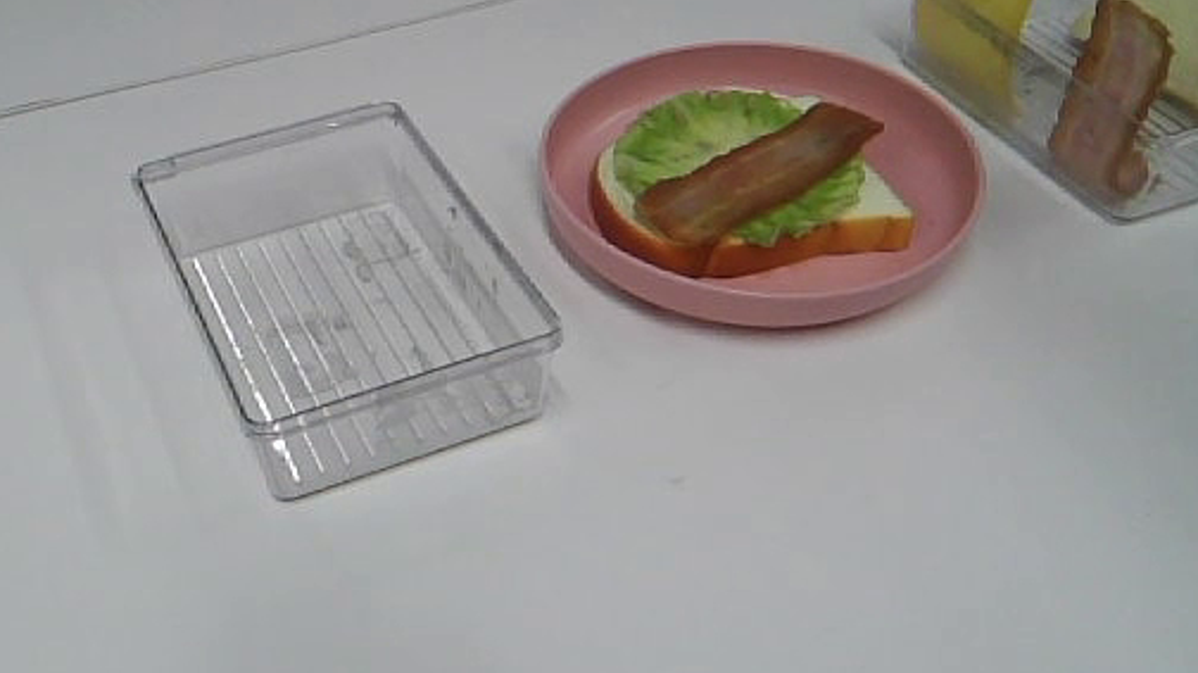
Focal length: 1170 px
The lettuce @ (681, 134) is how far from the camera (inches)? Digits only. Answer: 23.0
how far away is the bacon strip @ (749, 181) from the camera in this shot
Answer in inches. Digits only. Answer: 21.4
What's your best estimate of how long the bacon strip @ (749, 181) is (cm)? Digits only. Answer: 12.1
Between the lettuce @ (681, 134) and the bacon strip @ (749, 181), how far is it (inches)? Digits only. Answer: 2.3
